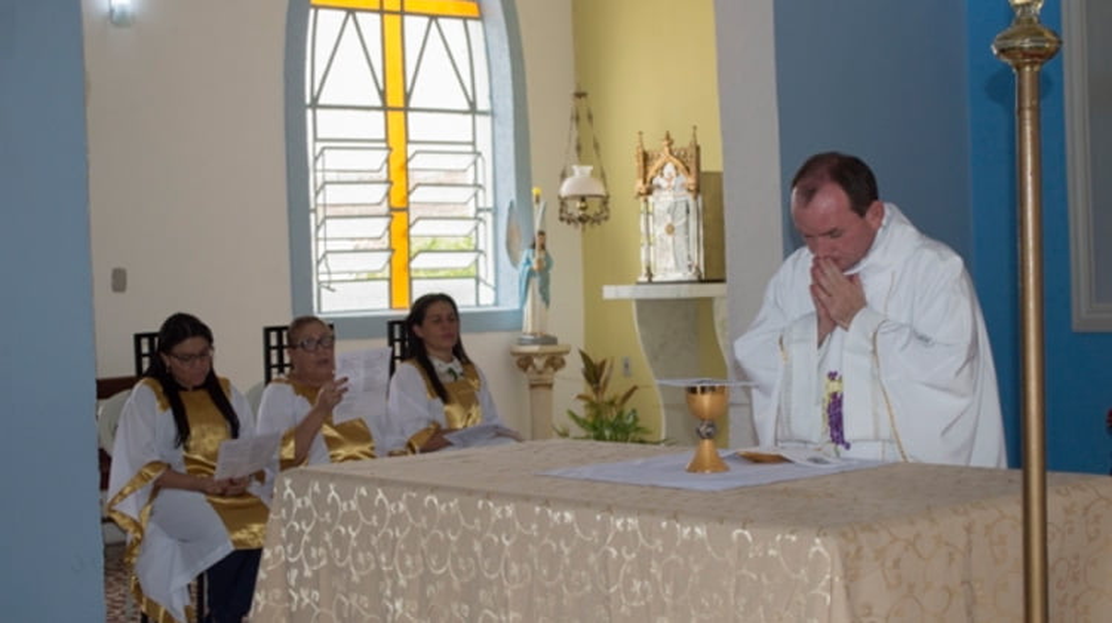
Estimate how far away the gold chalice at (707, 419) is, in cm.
300.4
